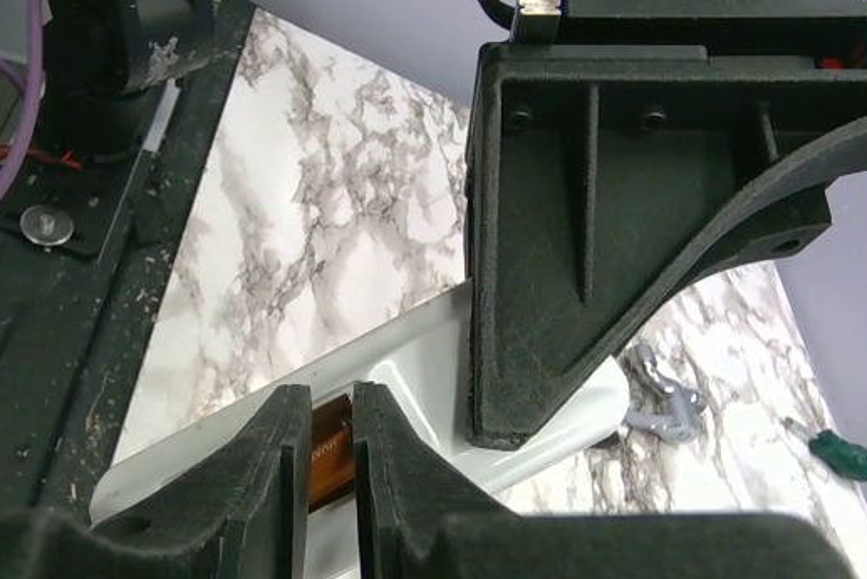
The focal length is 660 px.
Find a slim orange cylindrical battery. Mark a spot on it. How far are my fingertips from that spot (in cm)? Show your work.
Where the fingertips would meet: at (331, 401), depth ≈ 14.9 cm
Slim orange cylindrical battery: at (331, 462), depth ≈ 14.8 cm
Ahead = object depth - fingertip depth = 14.8 - 14.9 = -0.1 cm
Right of the fingertips ≈ 0.0 cm
Down from the fingertips ≈ 1.4 cm
Distance = sqrt(ahead^2 + right^2 + down^2) = sqrt((-0.1)^2 + 0.0^2 + 1.4^2) = 1.4 cm
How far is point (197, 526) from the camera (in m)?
0.073
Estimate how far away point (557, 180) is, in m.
0.151
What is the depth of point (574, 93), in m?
0.146
